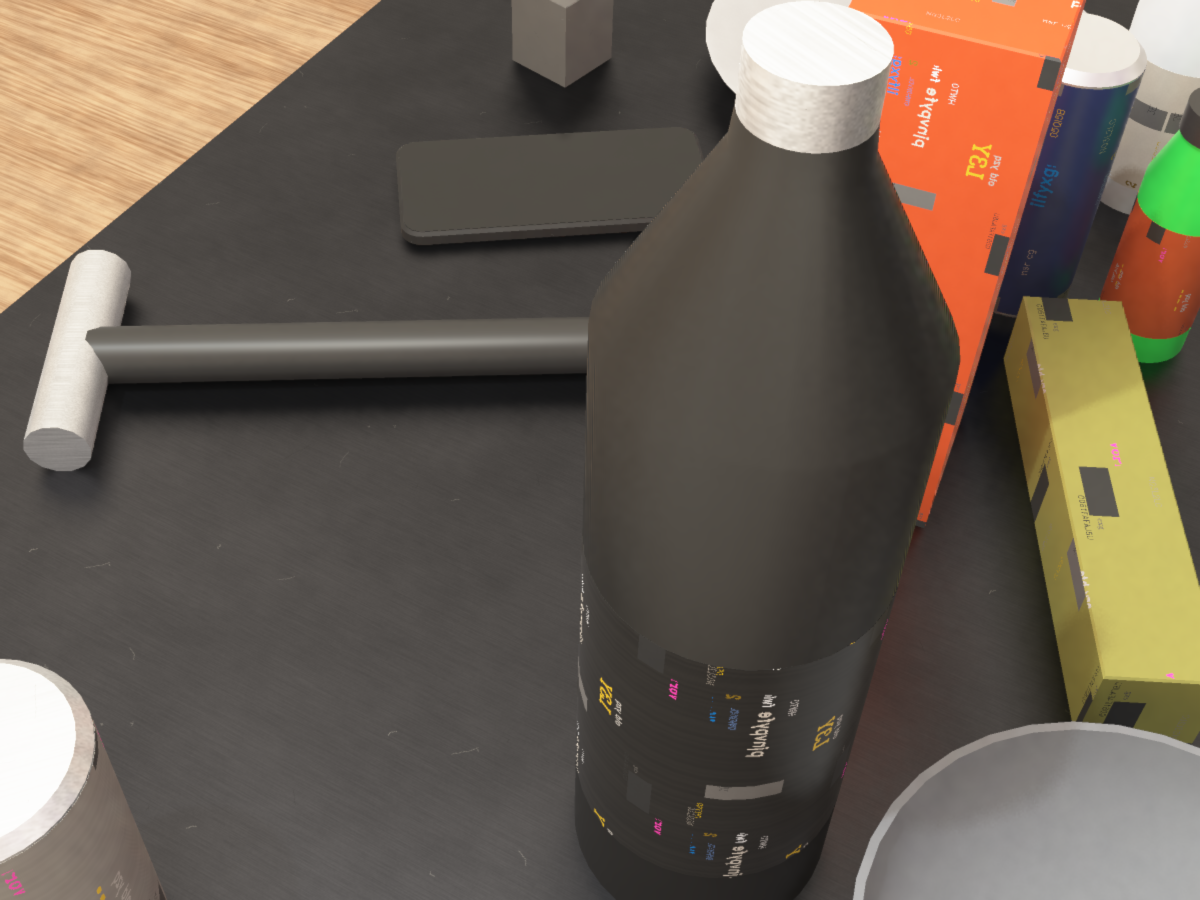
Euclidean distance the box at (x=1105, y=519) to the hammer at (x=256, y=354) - 354 mm
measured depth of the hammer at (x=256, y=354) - 648 mm
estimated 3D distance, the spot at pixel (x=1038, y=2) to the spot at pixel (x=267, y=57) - 2121 mm
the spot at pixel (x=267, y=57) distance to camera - 2426 mm
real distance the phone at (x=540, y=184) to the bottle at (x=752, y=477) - 447 mm
